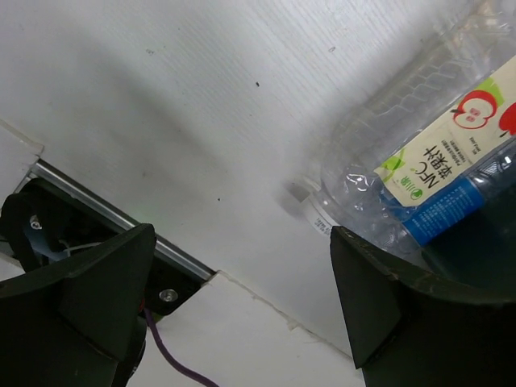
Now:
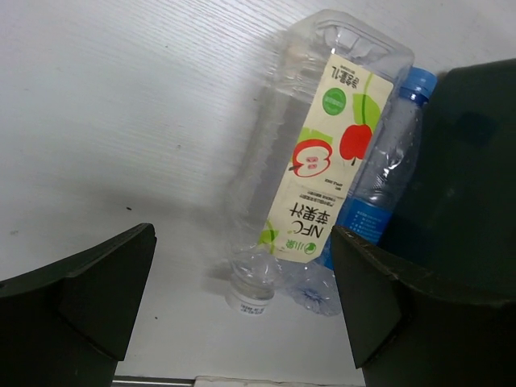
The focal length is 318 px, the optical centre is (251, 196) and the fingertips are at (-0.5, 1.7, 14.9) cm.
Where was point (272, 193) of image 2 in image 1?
[419, 127]
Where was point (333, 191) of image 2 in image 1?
[469, 152]
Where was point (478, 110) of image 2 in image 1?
out of view
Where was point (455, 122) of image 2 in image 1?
out of view
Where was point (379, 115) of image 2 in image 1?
out of view
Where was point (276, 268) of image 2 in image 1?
[377, 197]
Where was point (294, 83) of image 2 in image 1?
[499, 31]
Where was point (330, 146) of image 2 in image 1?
[496, 108]
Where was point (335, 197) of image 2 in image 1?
[467, 158]
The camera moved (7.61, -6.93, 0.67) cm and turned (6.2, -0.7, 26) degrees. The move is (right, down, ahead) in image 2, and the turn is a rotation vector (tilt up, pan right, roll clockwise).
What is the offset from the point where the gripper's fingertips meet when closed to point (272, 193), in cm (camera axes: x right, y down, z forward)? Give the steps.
Same point in image 1: (419, 127)
Lens distortion: small
With the camera's turn undone = (419, 127) rotated by (-6.2, 0.7, -26) degrees = (380, 95)
Parallax in x = 380 - 272 = 108 px
Pixels from centre = 380 - 251 = 129 px
Depth = (focal length × move right - pixels from centre × move ahead) / parallax = (318 × 7.61 - 129 × 0.67) / 108 = (2419.98 - 86.43) / 108 = 2333.55 / 108 = 21.6 cm
Right of the camera = (x - centre x) × depth / focal length = (272 - 251) × 21.6 / 318 = 1.4 cm
Down from the camera = (y - centre y) × depth / focal length = (193 - 196) × 21.6 / 318 = -0.2 cm
Offset = (right, down, depth) - fingertips = (1.4, -0.2, 21.6) - (-0.5, 1.7, 14.9) = (1.9, -1.9, 6.7) cm
If I closed now, would that point be between the fingertips? no
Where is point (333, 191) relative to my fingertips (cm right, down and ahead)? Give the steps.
Same point in image 1: (469, 152)
Lens distortion: small
With the camera's turn undone = (469, 152) rotated by (-6.2, 0.7, -26) degrees = (436, 95)
Parallax in x = 436 - 333 = 103 px
Pixels from centre = 436 - 251 = 185 px
Depth = (focal length × move right - pixels from centre × move ahead) / parallax = (318 × 7.61 - 185 × 0.67) / 103 = (2419.98 - 123.95) / 103 = 2296.03 / 103 = 22.3 cm
Right of the camera = (x - centre x) × depth / focal length = (333 - 251) × 22.3 / 318 = 5.8 cm
Down from the camera = (y - centre y) × depth / focal length = (191 - 196) × 22.3 / 318 = -0.4 cm
Offset = (right, down, depth) - fingertips = (5.8, -0.4, 22.3) - (-0.5, 1.7, 14.9) = (6.3, -2.1, 7.4) cm
If I closed now, would that point be between the fingertips? no
